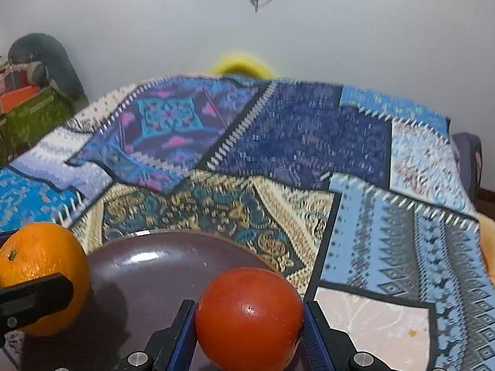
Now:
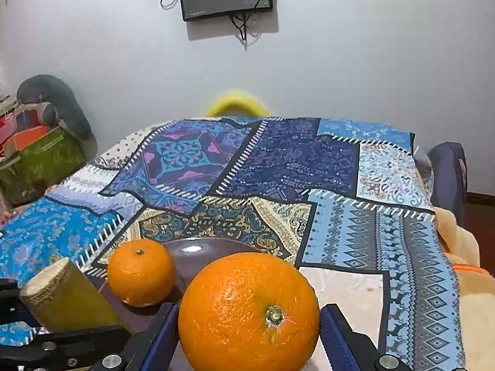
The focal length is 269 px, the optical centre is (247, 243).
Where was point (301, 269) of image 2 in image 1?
[319, 292]
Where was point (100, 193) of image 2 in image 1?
[66, 162]
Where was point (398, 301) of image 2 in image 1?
[446, 353]
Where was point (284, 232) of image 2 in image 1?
[297, 231]
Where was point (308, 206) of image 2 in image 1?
[329, 197]
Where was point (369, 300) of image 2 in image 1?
[413, 350]
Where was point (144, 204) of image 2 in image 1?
[113, 179]
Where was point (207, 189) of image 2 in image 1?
[196, 161]
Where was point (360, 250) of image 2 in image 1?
[399, 268]
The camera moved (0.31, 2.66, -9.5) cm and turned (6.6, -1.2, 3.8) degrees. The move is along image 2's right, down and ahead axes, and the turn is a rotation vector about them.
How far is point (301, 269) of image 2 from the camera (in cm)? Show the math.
Match in image 1: (319, 292)
Lens distortion: small
Corrected for the turn = (319, 292) rotated by (-6.6, 1.2, -3.8) degrees = (331, 320)
Disparity in y = 320 - 269 = 51 px
Pixels from centre = 320 - 243 = 77 px
Depth = (focal length · move down - pixels from centre · move ahead) / disparity = (269 · 2.66 - 77 · (-9.5)) / 51 = (715.54 - (-731.5)) / 51 = 1447.04 / 51 = 28.4 cm
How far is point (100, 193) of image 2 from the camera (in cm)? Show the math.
Match in image 1: (66, 162)
Lens distortion: too large to triangulate
Estimated depth ≈ 41.4 cm
